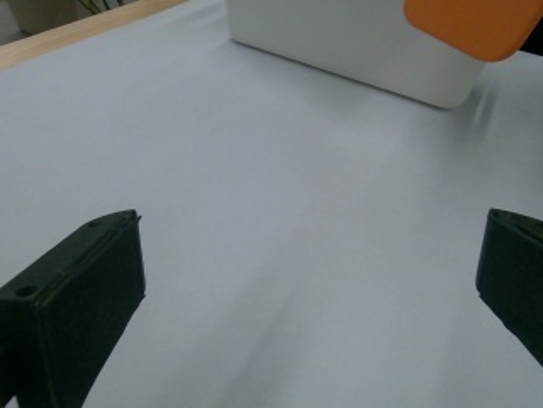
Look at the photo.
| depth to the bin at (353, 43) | 34.5 cm |
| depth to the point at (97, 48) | 38.9 cm |
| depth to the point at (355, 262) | 22.0 cm |
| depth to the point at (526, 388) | 17.5 cm |
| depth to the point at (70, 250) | 7.2 cm |
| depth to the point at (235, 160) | 27.8 cm |
